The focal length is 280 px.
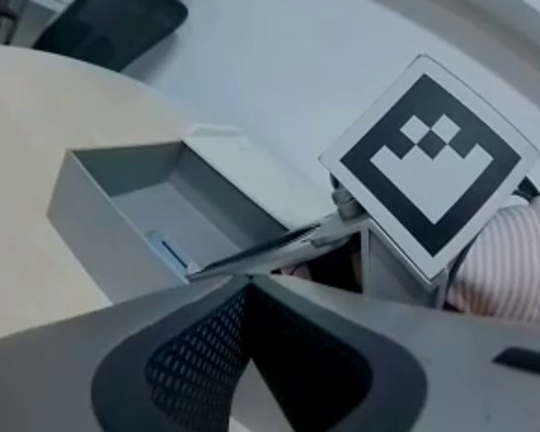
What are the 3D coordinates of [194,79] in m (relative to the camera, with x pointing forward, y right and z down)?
(0.944, -0.287, -0.508)

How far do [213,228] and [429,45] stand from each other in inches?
33.30

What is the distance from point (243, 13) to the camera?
0.83 metres

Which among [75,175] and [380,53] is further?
[380,53]

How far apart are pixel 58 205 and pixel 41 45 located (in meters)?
1.18

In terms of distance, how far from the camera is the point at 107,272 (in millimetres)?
158

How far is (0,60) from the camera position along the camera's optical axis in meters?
0.24

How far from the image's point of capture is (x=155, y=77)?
3.278 feet

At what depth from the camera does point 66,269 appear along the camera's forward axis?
0.16m

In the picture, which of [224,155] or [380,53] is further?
[380,53]

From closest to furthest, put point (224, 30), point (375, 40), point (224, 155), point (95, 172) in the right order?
point (95, 172), point (224, 155), point (375, 40), point (224, 30)

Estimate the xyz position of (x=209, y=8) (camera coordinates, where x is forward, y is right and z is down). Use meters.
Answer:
(0.869, -0.233, -0.795)

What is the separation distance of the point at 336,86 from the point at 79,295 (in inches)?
33.44

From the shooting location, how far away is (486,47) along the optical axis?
0.63 meters

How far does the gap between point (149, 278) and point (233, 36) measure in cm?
98.9

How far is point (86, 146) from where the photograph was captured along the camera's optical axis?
10.29 inches

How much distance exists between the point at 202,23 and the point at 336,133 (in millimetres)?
682

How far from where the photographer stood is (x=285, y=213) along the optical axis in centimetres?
26.5

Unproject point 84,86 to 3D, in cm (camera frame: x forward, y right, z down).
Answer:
(36.1, -30.0, -19.3)

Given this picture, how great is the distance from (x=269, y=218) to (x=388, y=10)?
0.86 meters

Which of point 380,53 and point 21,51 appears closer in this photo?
point 21,51

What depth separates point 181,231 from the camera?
9.94 inches

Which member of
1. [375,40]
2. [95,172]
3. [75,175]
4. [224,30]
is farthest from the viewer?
[224,30]
